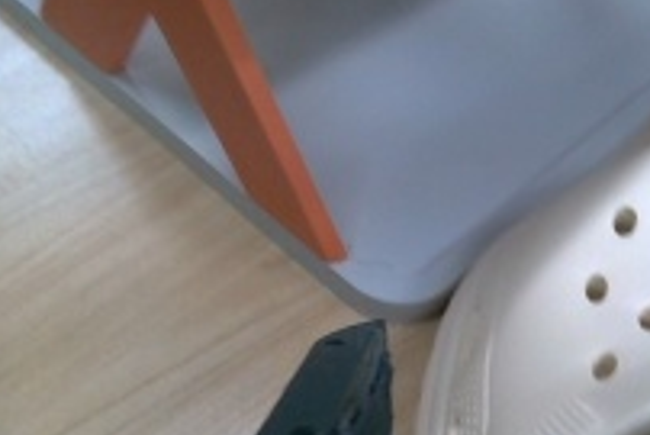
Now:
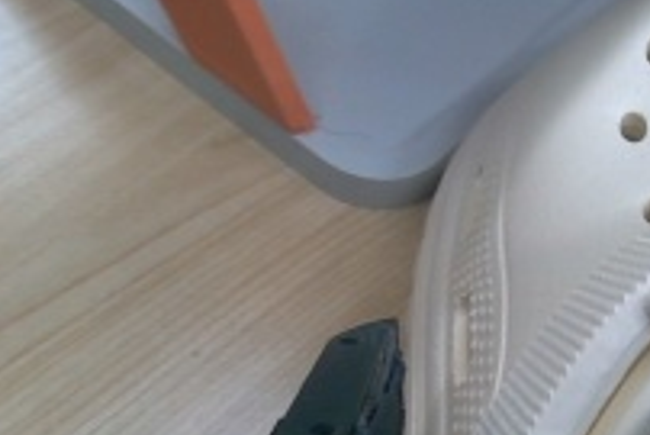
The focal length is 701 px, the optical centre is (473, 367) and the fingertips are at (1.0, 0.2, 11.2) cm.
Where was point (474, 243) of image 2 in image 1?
[468, 372]
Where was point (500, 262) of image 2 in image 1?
[484, 396]
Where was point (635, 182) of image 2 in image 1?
[591, 338]
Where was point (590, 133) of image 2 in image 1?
[561, 292]
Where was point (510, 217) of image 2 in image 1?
[494, 358]
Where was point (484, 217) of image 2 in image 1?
[476, 351]
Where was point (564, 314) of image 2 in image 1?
out of view
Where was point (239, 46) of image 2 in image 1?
[288, 195]
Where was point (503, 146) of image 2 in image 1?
[494, 293]
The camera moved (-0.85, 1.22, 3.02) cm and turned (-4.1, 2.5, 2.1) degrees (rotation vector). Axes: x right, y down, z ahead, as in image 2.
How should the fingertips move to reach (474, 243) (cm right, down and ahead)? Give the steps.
In image 1: (468, 372)
Lens distortion: small
Without the rotation = (468, 372) rotated by (4.1, -2.5, -2.1) degrees = (437, 322)
Disparity in y = 322 - 243 = 79 px
Pixels from centre = 322 - 367 = -45 px
Depth = (focal length × move down - pixels from centre × move ahead) / disparity = (701 × 1.22 - (-45) × 3.02) / 79 = (855.22 - (-135.9)) / 79 = 991.12 / 79 = 12.5 cm
Right of the camera = (x - centre x) × depth / focal length = (474 - 473) × 12.5 / 701 = 0.0 cm
Down from the camera = (y - centre y) × depth / focal length = (243 - 367) × 12.5 / 701 = -2.2 cm
Offset = (right, down, depth) - fingertips = (0.0, -2.2, 12.5) - (1.0, 0.2, 11.2) = (-1.0, -2.4, 1.3) cm
Would closing now pinch that exact spot? no
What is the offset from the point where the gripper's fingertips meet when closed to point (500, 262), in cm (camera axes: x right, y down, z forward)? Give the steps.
In image 1: (484, 396)
Lens distortion: small
Without the rotation = (484, 396) rotated by (4.1, -2.5, -2.1) degrees = (454, 346)
Disparity in y = 346 - 262 = 84 px
Pixels from centre = 346 - 367 = -21 px
Depth = (focal length × move down - pixels from centre × move ahead) / disparity = (701 × 1.22 - (-21) × 3.02) / 84 = (855.22 - (-63.42)) / 84 = 918.64 / 84 = 10.9 cm
Right of the camera = (x - centre x) × depth / focal length = (500 - 473) × 10.9 / 701 = 0.4 cm
Down from the camera = (y - centre y) × depth / focal length = (262 - 367) × 10.9 / 701 = -1.6 cm
Offset = (right, down, depth) - fingertips = (0.4, -1.6, 10.9) - (1.0, 0.2, 11.2) = (-0.6, -1.8, -0.3) cm
Would closing now pinch that exact spot? no
